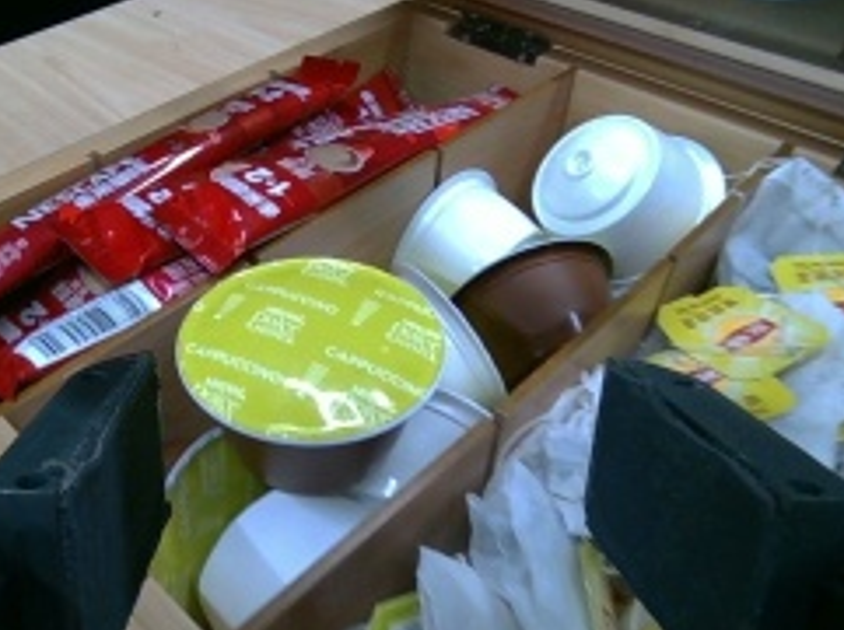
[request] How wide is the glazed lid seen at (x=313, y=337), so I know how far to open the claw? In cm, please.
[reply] 5.3 centimeters
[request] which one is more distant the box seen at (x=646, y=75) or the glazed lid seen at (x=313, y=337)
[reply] The box
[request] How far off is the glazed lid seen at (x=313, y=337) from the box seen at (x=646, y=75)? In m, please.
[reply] 0.156 meters
